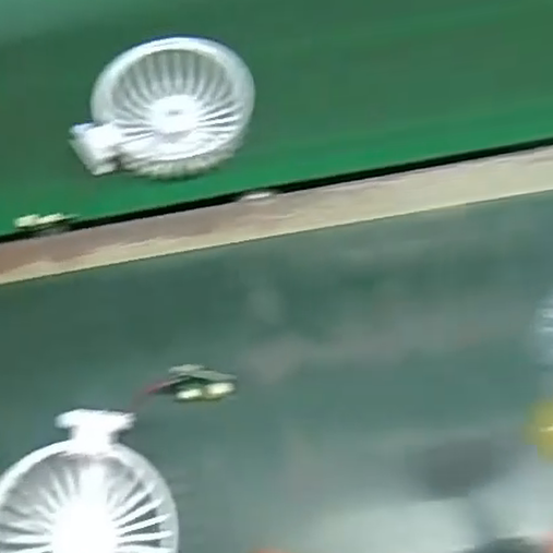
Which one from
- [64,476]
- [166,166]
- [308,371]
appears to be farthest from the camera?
[166,166]

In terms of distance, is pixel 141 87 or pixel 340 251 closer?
pixel 340 251

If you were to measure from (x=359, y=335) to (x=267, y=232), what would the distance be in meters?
0.08

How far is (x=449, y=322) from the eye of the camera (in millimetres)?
409

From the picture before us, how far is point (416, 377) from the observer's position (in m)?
0.40

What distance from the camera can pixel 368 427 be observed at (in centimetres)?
39.0

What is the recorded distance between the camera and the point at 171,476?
373 millimetres

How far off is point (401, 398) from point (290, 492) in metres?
0.08

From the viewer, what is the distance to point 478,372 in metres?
0.40

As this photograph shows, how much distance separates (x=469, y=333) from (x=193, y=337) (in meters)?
0.15

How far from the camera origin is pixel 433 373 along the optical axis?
0.40 m

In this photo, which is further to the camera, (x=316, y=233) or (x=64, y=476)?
(x=316, y=233)

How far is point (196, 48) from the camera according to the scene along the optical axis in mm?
468

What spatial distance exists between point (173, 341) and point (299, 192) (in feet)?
0.40

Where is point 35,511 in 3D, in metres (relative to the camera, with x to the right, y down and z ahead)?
(-0.122, 0.119, 0.352)

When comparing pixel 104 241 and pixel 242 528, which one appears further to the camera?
pixel 104 241

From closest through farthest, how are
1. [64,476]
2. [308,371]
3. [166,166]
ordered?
[64,476], [308,371], [166,166]

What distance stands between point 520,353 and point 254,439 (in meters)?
0.15

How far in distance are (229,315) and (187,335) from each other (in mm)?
26

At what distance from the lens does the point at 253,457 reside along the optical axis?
0.39m

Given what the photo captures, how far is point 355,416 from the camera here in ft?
1.29

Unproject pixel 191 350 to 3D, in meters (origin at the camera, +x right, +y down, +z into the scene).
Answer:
(-0.048, 0.042, 0.405)

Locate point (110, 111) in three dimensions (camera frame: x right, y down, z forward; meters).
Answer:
(-0.103, -0.102, 0.446)
